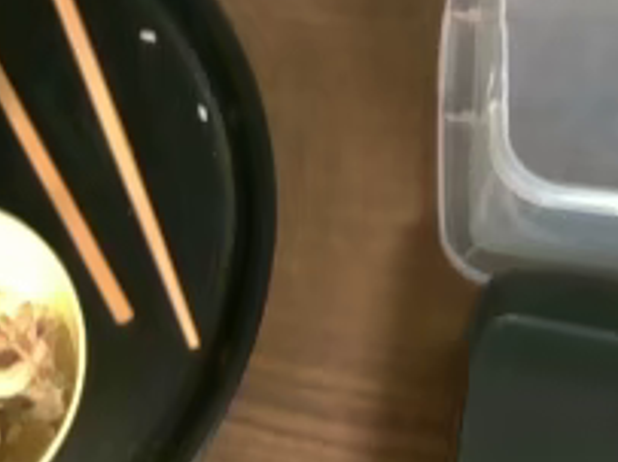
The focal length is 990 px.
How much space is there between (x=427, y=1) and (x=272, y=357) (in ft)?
0.55

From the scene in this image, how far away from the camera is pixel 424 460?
14.96 inches

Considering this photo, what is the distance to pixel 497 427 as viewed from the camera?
0.38 metres

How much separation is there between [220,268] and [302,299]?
1.35 inches

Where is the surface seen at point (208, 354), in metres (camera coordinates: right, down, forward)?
(-0.040, 0.047, 0.381)

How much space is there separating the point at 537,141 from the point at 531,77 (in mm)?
28

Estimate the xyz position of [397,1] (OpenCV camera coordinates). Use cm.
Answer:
(3.6, -9.9, 43.6)

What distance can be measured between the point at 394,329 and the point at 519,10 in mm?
144

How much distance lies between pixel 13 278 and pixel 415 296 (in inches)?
6.13

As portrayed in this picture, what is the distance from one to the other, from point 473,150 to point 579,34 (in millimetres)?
87

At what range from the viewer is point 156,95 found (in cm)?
41.3

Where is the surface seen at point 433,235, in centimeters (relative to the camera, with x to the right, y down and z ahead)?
(4.7, 0.2, 40.6)

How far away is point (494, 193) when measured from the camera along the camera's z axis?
32.0 centimetres

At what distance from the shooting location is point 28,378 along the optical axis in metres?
0.35

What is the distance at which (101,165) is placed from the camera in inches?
15.88

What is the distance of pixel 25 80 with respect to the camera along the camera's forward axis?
0.41 m

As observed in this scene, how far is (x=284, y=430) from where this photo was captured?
1.250 ft

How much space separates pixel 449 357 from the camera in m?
0.39
